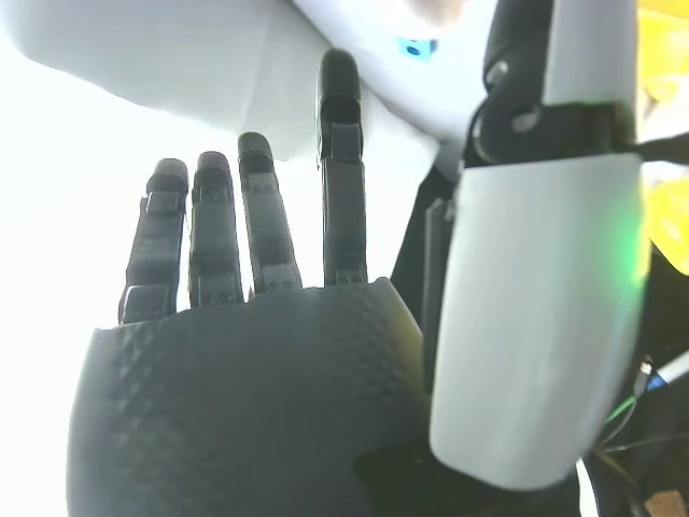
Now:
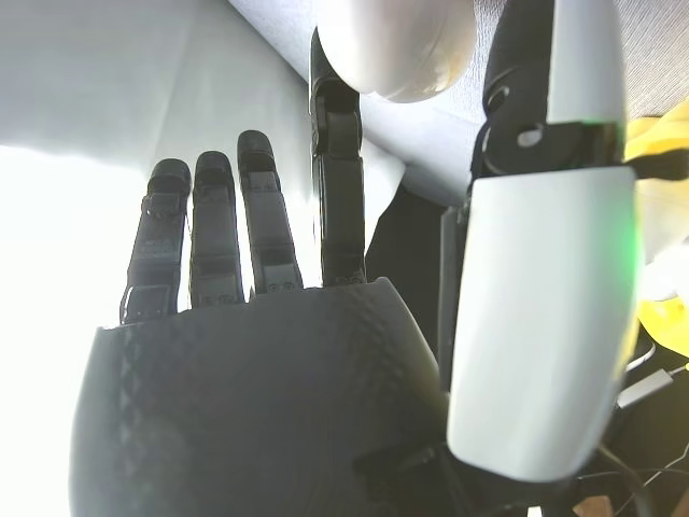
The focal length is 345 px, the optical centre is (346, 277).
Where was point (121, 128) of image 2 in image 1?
[217, 121]
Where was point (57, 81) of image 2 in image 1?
[178, 86]
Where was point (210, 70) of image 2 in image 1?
[278, 78]
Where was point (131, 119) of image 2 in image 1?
[225, 114]
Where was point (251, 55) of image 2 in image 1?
[307, 66]
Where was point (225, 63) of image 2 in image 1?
[289, 72]
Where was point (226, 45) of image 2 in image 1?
[289, 59]
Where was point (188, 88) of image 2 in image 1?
[263, 92]
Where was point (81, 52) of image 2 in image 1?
[193, 65]
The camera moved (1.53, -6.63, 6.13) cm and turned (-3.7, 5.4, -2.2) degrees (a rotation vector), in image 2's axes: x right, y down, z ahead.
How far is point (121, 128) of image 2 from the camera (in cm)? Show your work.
Match in image 1: (217, 121)
Lens distortion: too large to triangulate
Estimated depth ~ 23.4 cm
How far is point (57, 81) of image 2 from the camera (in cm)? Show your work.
Match in image 1: (178, 86)
Lens distortion: too large to triangulate
Estimated depth ~ 19.9 cm
